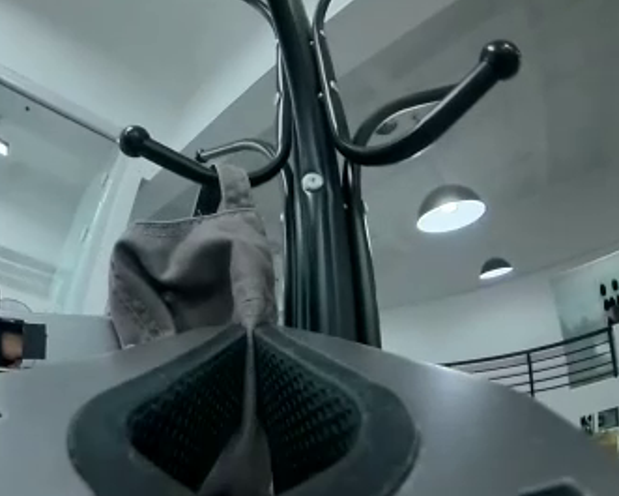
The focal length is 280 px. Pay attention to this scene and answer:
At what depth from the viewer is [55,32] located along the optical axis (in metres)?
0.978

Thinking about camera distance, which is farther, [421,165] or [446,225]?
[421,165]

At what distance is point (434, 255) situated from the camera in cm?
482.3

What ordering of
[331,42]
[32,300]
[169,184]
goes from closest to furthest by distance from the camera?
[331,42] → [169,184] → [32,300]

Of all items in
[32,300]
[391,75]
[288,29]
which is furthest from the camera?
[32,300]

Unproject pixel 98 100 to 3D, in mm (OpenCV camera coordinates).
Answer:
(-1248, -848, 1222)

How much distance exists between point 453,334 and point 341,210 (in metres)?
6.103

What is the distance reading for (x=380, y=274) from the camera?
533.8 cm

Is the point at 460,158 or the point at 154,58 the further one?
the point at 460,158

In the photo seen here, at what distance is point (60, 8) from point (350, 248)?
2454 millimetres

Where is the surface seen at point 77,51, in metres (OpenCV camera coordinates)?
(-1.444, -1.204, 1.114)

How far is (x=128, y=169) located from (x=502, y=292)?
5996 mm

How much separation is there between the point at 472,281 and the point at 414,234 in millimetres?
1785

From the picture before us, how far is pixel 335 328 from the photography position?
156 millimetres

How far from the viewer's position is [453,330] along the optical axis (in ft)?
17.649

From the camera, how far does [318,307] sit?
0.151m

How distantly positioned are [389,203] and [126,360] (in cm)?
385.2

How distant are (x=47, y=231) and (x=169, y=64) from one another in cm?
299.5

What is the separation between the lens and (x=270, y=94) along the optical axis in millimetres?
975

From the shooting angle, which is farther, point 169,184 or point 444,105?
point 169,184

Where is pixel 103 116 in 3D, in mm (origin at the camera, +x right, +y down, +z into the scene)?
(-1188, -730, 1240)

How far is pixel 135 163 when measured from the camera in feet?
4.534

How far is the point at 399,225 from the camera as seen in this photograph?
13.778 ft
